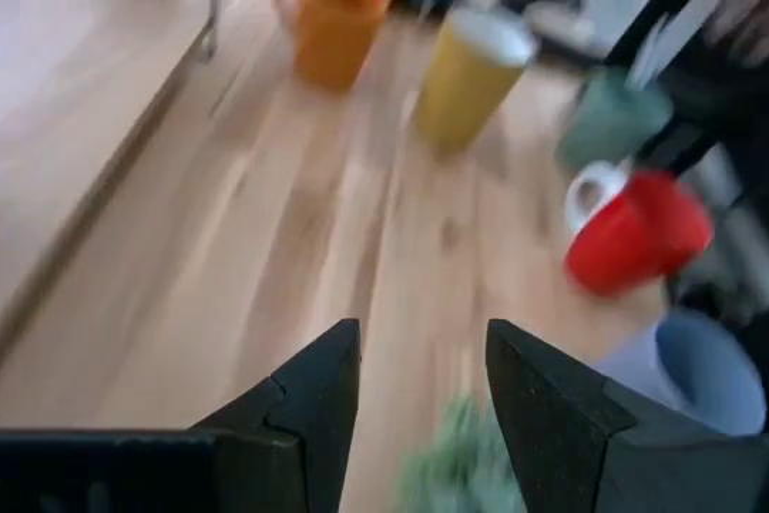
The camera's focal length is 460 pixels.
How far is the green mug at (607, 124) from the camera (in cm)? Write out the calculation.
Real span ≈ 8.3 cm
Edges: (576, 110), (644, 142)
Apparent span = sqrt((644 - 576)^2 + (142 - 110)^2) = 75 px
Depth = focal length * real span / apparent span = 460 * 8.3 / 75 = 50.9 cm
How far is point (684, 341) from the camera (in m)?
0.344
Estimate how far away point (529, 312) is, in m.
0.418
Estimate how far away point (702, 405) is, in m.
0.311
